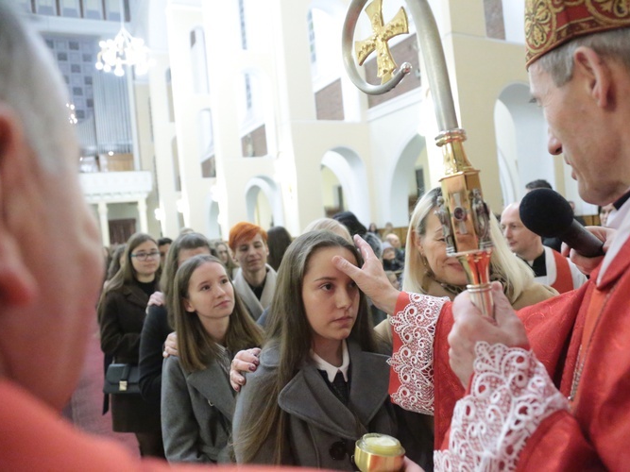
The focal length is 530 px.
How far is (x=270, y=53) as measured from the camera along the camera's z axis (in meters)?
13.3

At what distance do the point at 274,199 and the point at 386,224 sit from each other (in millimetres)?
4211

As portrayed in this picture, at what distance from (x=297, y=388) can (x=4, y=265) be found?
146cm

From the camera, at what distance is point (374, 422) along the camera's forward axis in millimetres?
1815

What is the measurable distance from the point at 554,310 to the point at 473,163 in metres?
5.99

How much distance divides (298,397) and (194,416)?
0.89m

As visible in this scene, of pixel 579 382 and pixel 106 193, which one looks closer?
pixel 579 382

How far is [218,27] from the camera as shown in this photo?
42.7ft

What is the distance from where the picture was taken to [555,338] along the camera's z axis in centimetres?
119

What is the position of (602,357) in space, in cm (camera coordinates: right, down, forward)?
(47, 20, 85)

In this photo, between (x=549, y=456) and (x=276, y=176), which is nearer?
(x=549, y=456)

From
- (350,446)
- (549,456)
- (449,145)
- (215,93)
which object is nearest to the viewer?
(549,456)

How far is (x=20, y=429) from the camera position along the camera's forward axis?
0.37 m

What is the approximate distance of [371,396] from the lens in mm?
1819

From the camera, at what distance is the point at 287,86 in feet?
37.7

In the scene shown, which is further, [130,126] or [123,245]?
[130,126]

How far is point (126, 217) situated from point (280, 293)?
26.0m

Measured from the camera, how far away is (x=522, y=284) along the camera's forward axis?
7.23ft

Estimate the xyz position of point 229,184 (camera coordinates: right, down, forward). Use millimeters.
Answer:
(-2241, -1345, 13887)

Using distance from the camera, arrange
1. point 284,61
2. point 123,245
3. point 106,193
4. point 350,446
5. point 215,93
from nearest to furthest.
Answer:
point 350,446, point 123,245, point 284,61, point 215,93, point 106,193

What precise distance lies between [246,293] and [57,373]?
3443 millimetres

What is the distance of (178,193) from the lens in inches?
806

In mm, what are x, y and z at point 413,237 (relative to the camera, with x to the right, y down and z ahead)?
(443, 6, 2377)
